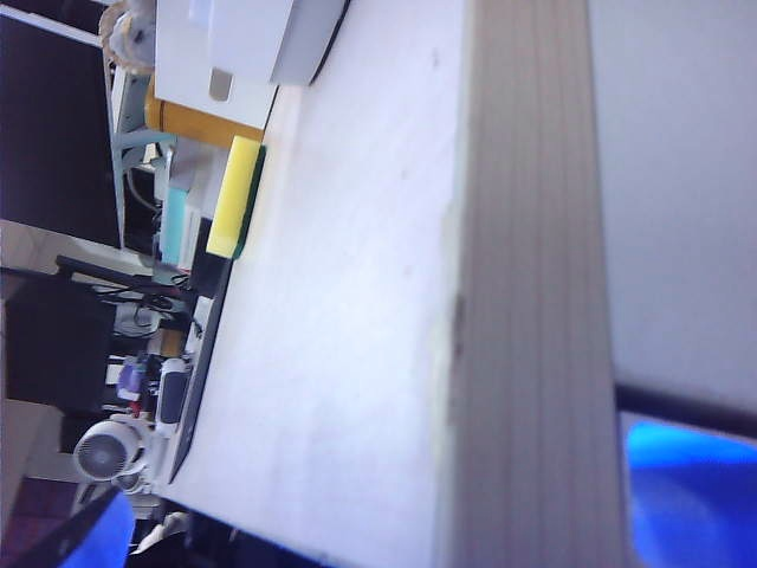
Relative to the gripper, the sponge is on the left.
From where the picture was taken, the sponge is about 50 cm away.
